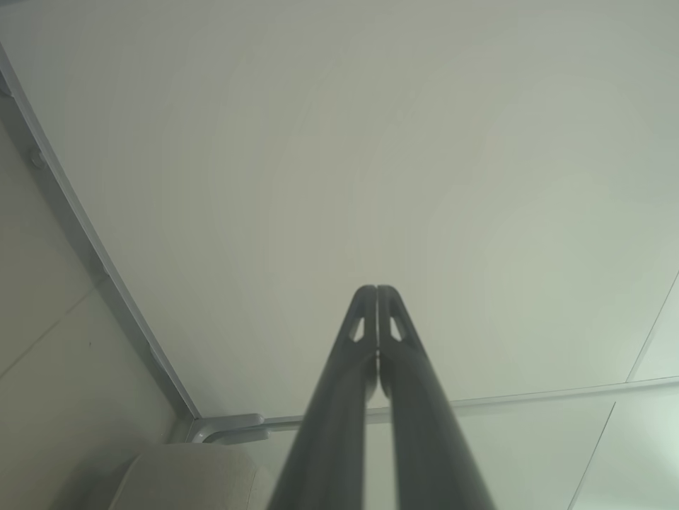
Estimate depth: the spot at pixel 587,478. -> approximately 1045 millimetres
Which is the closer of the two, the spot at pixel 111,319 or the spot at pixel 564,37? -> the spot at pixel 564,37
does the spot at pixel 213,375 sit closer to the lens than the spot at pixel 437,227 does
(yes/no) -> no
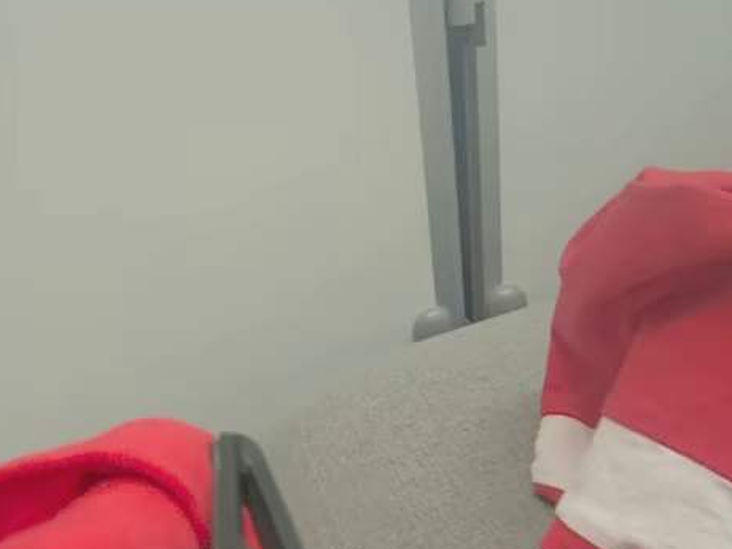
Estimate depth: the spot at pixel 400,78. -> approximately 733 millimetres
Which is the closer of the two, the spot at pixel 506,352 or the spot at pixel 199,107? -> the spot at pixel 506,352
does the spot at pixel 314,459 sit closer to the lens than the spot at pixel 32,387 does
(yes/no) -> yes
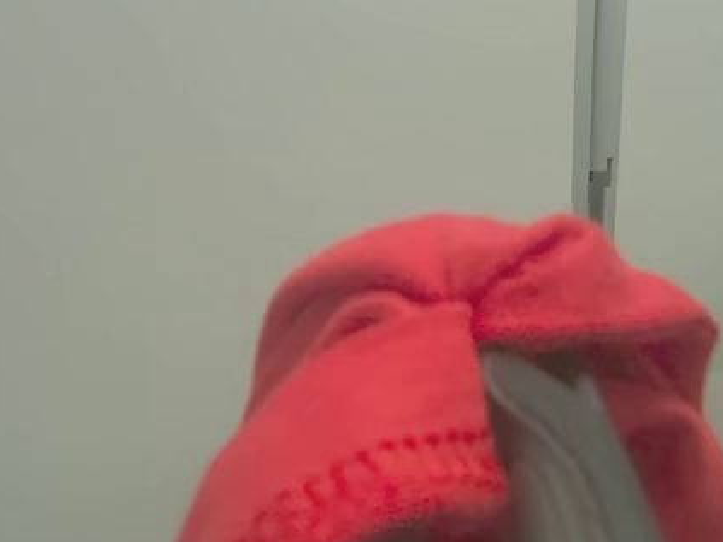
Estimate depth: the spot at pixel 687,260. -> approximately 1051 millimetres
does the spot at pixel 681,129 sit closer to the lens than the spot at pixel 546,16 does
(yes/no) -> no
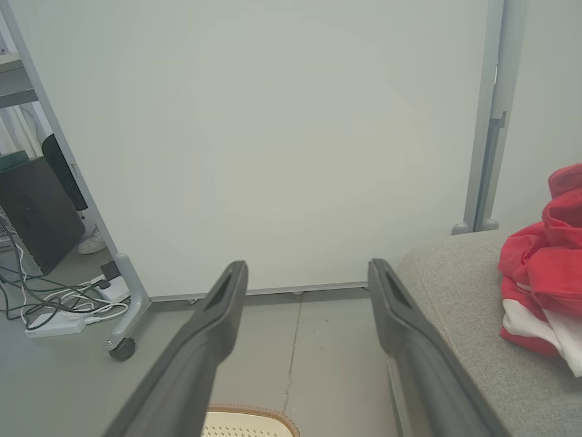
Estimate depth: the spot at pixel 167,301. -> approximately 1050 millimetres
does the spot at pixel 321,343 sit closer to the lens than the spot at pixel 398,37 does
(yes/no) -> no
